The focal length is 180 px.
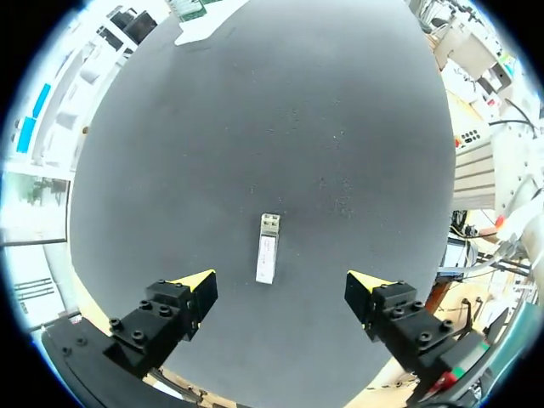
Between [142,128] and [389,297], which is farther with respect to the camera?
[142,128]

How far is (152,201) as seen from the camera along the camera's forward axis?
0.510ft

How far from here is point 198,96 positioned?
159 millimetres

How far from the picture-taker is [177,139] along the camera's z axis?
0.157 metres

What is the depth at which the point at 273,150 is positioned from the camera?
0.146 m

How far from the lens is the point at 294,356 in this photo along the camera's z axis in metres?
0.130

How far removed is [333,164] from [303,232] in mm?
61

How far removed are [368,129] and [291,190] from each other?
9.3 centimetres

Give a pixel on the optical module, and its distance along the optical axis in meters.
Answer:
[268, 248], 0.137 meters

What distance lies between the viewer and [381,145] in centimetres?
13.7

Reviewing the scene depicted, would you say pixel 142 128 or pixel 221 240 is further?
pixel 142 128

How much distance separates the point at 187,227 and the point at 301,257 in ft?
0.346

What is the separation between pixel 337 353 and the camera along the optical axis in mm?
126

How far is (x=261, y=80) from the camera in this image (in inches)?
6.00

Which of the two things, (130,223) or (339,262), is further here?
(130,223)

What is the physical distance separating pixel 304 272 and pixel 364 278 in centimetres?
5.5

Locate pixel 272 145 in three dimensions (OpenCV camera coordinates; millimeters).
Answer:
(-7, -53, 147)

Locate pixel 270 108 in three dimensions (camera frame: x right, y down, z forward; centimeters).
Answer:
(-0.9, -9.3, 14.9)
